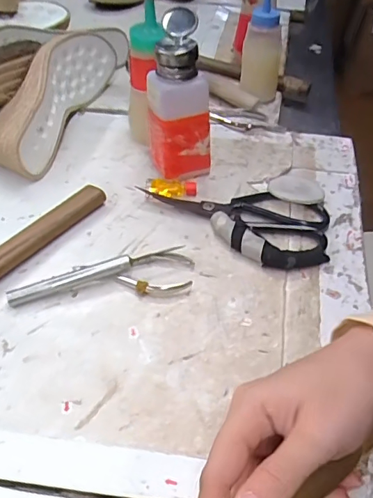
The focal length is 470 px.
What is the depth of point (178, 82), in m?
0.453
